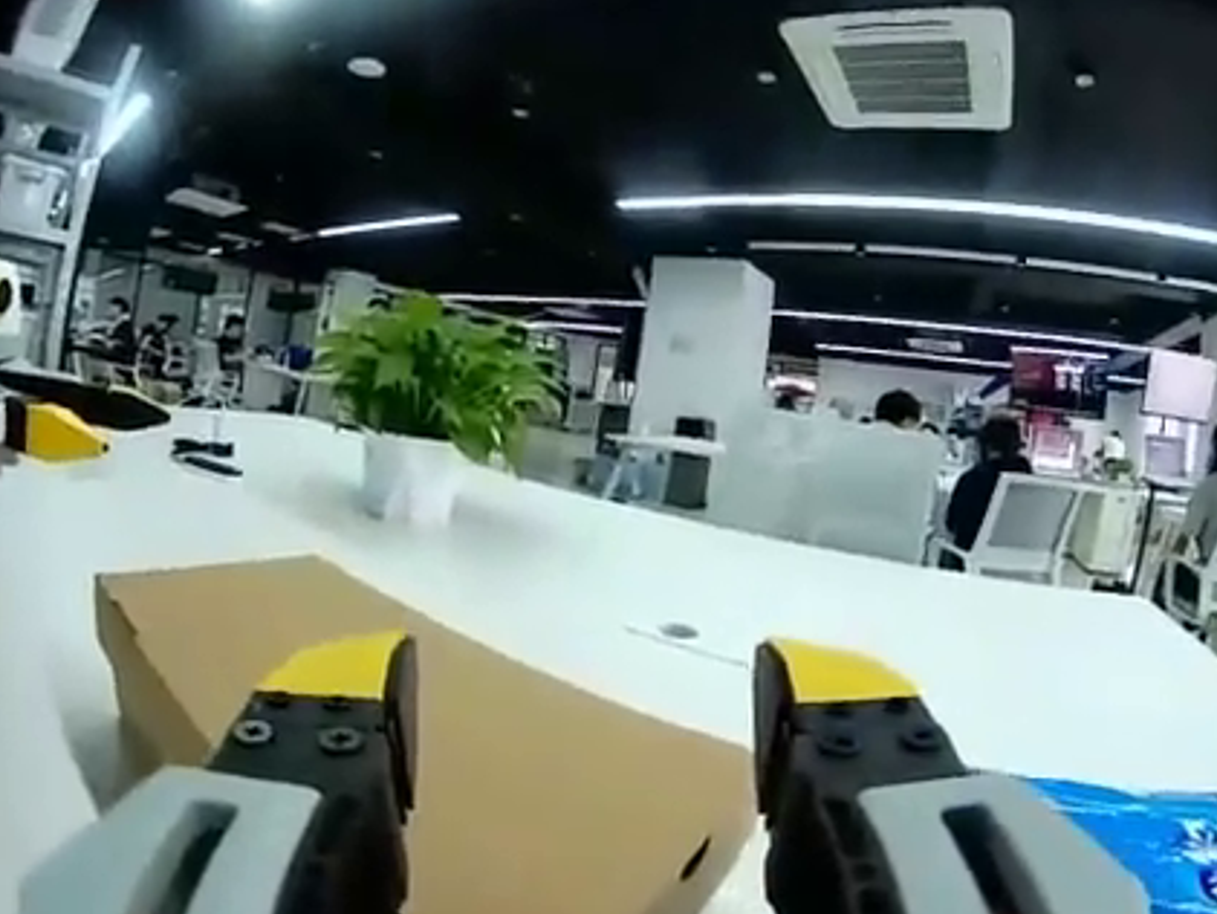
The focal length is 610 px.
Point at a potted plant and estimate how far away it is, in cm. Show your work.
Pixel: (437, 383)
Edges: (365, 428), (548, 365)
Size in pixels = √((548 − 365)² + (428 − 365)²) = 194 px
Actual size ≈ 27.9 cm
Depth = focal length × actual size / size in pixels = 610 × 27.9 / 194 = 87.7 cm
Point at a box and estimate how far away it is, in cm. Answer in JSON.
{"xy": [579, 825], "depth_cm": 14.5}
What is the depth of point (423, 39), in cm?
274.2
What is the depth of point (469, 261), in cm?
551.3
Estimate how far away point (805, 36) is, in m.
2.040
